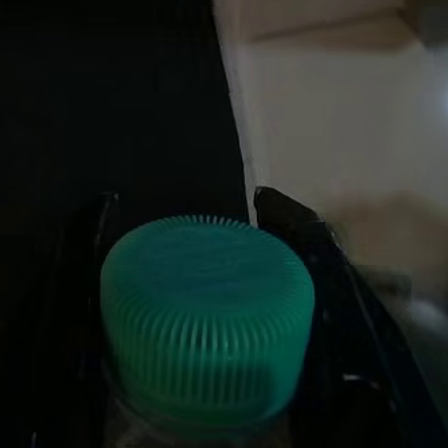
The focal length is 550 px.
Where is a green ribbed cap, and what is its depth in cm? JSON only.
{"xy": [209, 302], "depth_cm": 6.5}
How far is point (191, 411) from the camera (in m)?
0.063
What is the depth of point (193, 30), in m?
0.627
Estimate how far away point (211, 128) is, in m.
0.630
